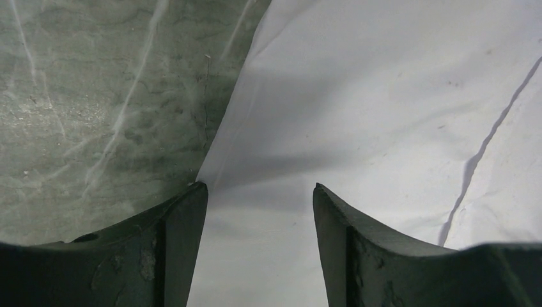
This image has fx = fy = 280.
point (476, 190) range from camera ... 9.3 in.
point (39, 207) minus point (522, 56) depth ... -1.9 in.
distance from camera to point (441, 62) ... 6.2 in.
